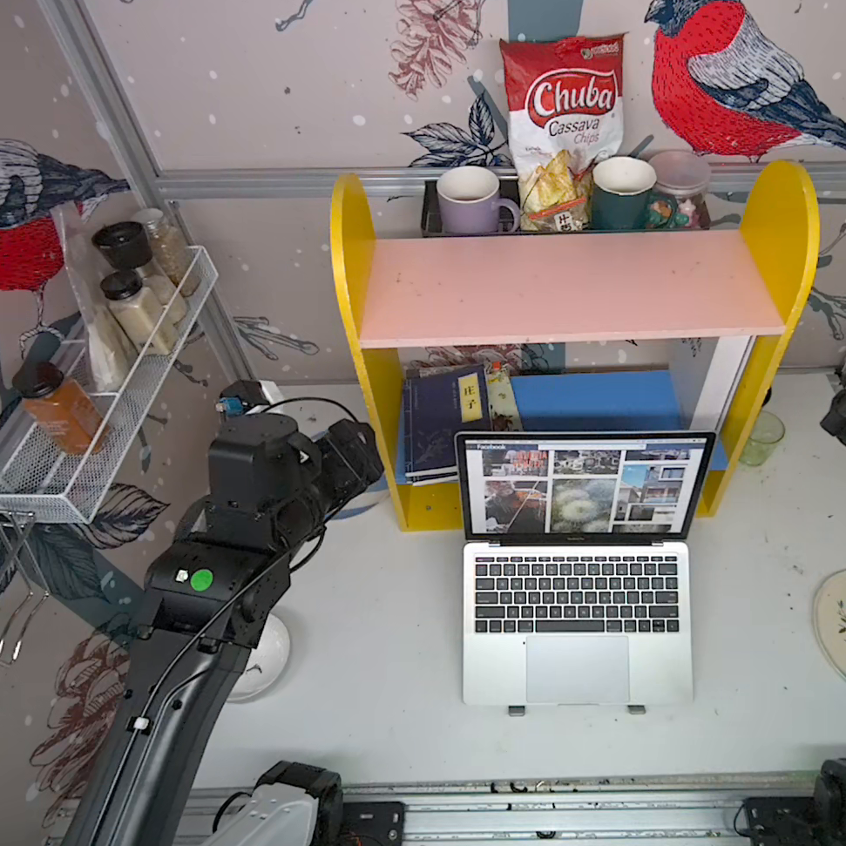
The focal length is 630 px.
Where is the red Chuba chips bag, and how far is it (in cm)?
(563, 94), 79.4 cm
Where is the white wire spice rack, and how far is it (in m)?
(53, 468), 0.711 m
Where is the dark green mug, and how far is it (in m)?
(620, 192), 0.809 m
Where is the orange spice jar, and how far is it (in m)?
(56, 403), 0.663 m
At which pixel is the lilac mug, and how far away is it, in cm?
(470, 202), 82.4 cm
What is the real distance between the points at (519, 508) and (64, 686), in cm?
60.6
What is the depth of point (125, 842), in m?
0.377
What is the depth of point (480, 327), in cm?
72.5
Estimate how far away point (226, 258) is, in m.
1.068
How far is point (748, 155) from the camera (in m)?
0.961
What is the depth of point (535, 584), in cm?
85.4
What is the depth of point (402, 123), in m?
0.915
